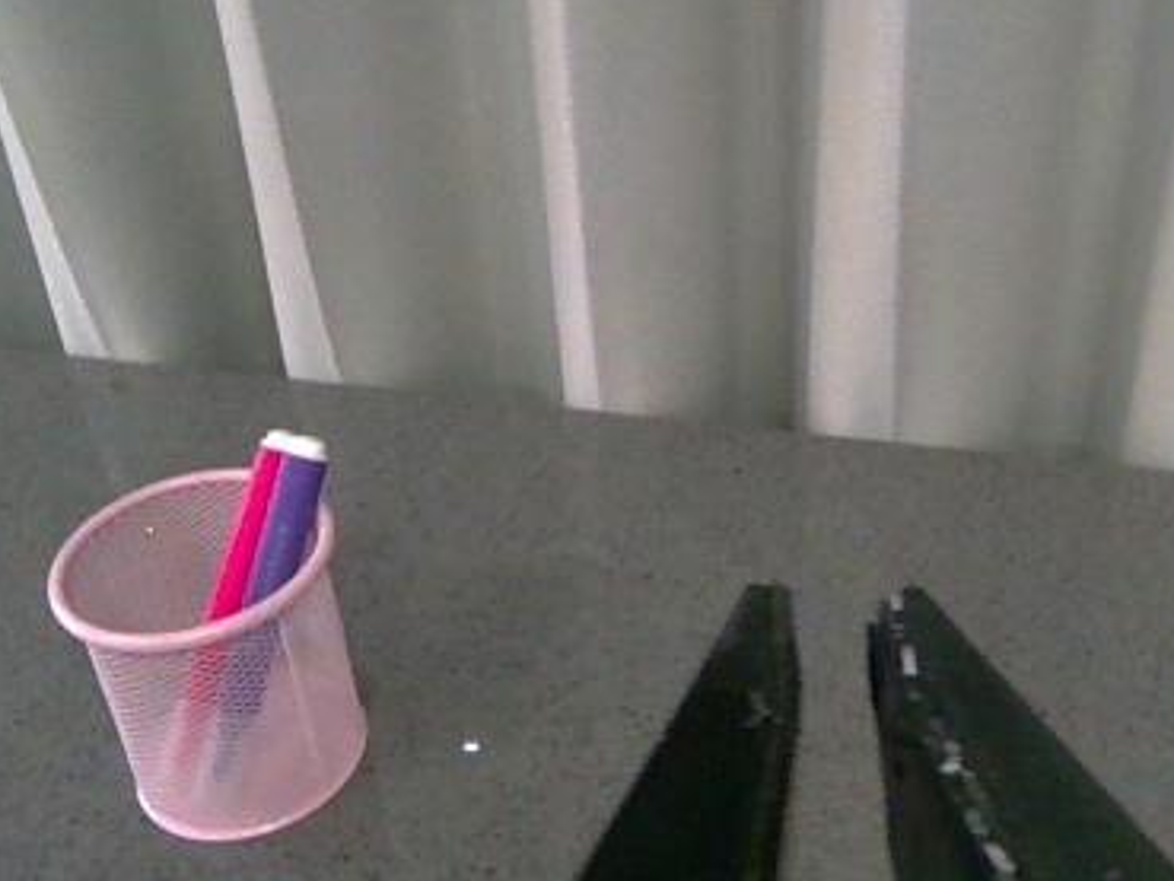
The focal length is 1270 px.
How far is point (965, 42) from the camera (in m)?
0.55
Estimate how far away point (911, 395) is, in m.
0.64
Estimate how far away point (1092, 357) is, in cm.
64.2
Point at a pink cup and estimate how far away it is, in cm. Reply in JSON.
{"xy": [237, 714], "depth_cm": 40.2}
